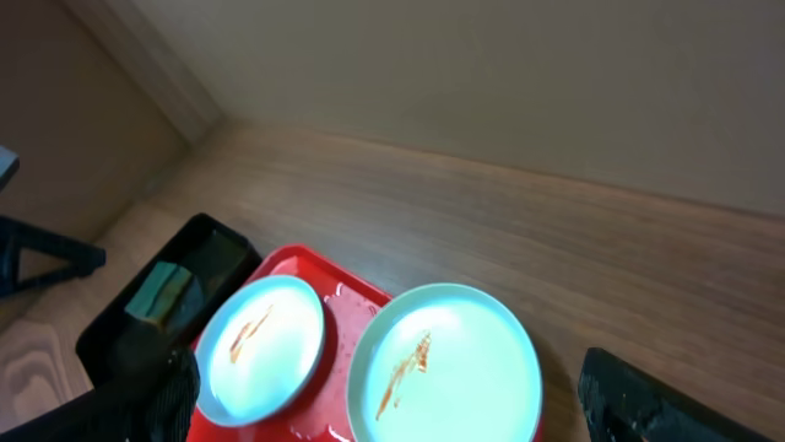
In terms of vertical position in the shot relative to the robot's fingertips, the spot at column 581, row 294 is further up.
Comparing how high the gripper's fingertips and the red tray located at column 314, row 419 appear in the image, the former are higher.
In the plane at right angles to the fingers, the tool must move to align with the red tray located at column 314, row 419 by 0.08m left and 0.29m down.
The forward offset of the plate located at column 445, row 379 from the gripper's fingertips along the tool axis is 0.20m.
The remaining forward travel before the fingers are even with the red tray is 0.21m.
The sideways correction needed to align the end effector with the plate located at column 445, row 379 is 0.05m right.
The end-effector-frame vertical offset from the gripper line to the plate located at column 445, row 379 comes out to 0.22m down.
